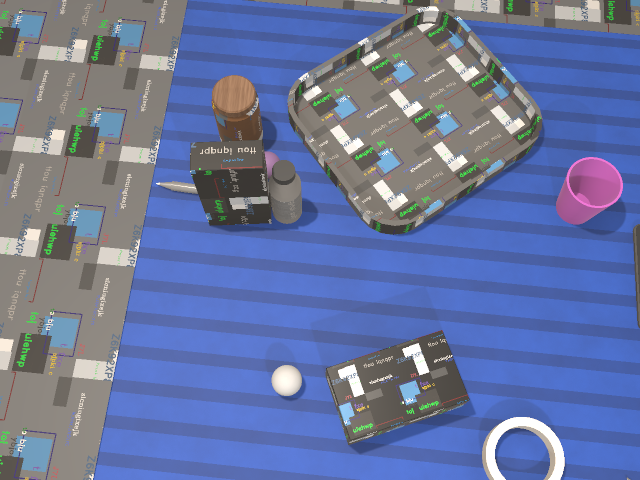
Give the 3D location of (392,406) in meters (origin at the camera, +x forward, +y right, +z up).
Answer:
(0.945, 0.090, -0.206)

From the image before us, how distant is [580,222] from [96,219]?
1255 mm

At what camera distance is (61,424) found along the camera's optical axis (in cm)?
174.9

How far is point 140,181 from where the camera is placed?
1.96 metres

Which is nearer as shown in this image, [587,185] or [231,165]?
[231,165]

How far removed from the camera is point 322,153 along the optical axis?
109.2 cm

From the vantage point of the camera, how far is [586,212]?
1.03 metres

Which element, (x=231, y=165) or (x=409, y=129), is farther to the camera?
(x=409, y=129)

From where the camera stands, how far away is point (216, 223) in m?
1.08

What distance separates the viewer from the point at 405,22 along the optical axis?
1179 mm

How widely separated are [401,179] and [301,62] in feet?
0.82

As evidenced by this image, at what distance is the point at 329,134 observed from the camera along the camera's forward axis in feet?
3.74

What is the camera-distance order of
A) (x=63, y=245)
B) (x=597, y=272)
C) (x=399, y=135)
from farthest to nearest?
(x=63, y=245), (x=399, y=135), (x=597, y=272)

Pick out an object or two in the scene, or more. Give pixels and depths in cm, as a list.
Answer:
- ball (286, 380): 97.6 cm
- cup (588, 188): 108.9 cm

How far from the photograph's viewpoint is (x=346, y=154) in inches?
44.41

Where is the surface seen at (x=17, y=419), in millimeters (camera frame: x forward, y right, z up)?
(1752, -694, -412)

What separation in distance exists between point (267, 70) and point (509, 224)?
43.5cm

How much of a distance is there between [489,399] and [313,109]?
0.49 m
